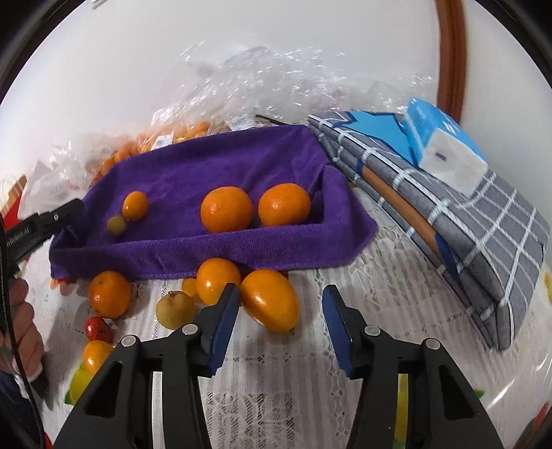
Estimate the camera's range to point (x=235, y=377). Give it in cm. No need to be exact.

10

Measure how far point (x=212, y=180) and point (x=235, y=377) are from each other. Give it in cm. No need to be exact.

21

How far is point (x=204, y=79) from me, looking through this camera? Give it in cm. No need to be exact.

32

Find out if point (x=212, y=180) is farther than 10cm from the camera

Yes

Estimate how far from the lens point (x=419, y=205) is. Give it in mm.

138

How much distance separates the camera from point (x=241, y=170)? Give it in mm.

244

